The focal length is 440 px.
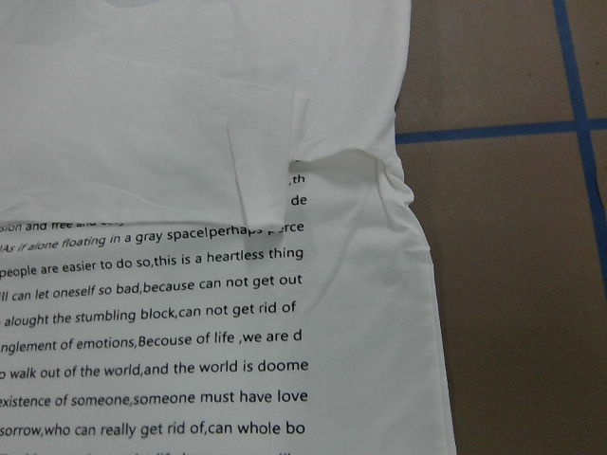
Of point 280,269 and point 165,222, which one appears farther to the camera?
point 165,222

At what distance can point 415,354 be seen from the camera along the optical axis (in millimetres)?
326

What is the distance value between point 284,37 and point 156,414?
35.5 cm

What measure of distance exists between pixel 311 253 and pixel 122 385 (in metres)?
0.19

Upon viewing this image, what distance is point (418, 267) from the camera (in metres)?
0.34

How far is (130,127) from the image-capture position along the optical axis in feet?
1.37

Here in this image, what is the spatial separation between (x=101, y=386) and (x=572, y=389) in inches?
14.04

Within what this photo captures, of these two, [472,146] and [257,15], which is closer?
[472,146]

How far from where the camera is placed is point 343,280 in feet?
1.15

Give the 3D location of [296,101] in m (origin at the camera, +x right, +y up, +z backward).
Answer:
(-0.008, 0.114, -0.403)

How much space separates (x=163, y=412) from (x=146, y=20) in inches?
15.12

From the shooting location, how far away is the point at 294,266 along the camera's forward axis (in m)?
0.36

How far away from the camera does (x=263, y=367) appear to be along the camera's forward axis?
342mm

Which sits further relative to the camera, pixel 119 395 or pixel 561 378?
pixel 119 395

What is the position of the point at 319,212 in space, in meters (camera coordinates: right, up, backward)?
(0.012, 0.011, -0.367)

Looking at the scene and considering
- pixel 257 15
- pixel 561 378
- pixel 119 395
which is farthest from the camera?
pixel 257 15

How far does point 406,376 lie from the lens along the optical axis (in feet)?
1.06

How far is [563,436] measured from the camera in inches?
11.72

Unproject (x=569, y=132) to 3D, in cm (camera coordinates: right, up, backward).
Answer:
(21.5, 7.6, -35.5)

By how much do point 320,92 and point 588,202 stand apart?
0.782 ft

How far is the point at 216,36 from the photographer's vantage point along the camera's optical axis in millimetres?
439

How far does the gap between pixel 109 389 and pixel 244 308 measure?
127 mm

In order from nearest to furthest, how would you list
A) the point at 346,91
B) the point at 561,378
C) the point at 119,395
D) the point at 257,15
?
the point at 561,378 → the point at 119,395 → the point at 346,91 → the point at 257,15
